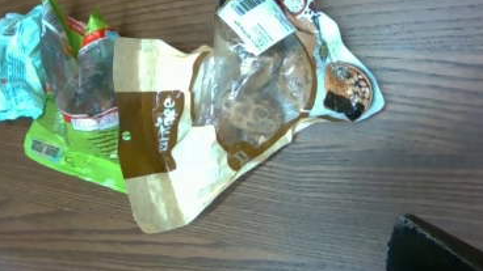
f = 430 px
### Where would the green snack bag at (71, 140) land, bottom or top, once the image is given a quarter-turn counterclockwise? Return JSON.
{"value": "bottom"}

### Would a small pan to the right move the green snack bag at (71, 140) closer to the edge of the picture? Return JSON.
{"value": "yes"}

